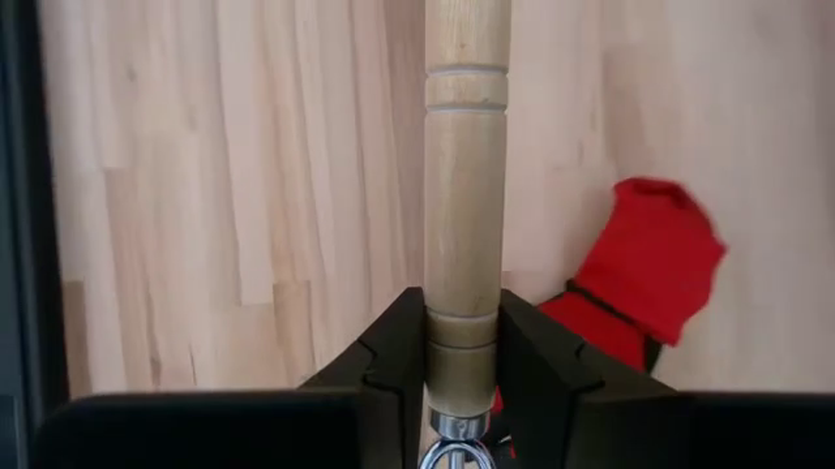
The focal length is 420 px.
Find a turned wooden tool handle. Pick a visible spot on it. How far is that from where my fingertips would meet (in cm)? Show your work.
Where the fingertips would meet: at (460, 312), depth ≈ 11.0 cm
Turned wooden tool handle: at (467, 24), depth ≈ 8.3 cm
Forward = object depth − fingertip depth = 8.3 − 11.0 = -2.7 cm
Right of the fingertips ≈ -0.1 cm
Down from the fingertips ≈ -6.1 cm
Straight-line distance = √(forward² + right² + down²) = √((-2.7)² + (-0.1)² + (-6.1)²) = 6.7 cm
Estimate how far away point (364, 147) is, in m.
0.281
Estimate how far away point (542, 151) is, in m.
0.272
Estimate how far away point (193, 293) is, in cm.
28.9
